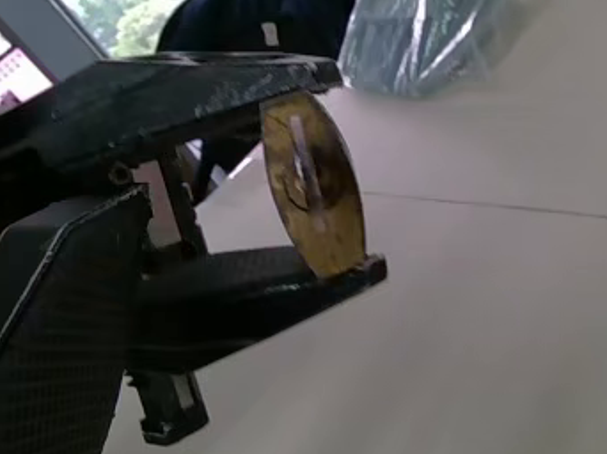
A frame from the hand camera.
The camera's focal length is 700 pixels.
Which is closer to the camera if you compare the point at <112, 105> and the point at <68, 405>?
The point at <68, 405>.

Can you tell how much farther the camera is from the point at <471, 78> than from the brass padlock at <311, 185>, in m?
0.373 m.

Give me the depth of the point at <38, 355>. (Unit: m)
0.068 m.

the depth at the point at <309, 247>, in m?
0.111 m.

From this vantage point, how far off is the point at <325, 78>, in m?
0.105 m.

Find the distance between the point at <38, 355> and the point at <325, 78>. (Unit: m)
0.057 m.

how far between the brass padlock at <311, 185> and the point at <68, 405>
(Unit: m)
0.047 m.

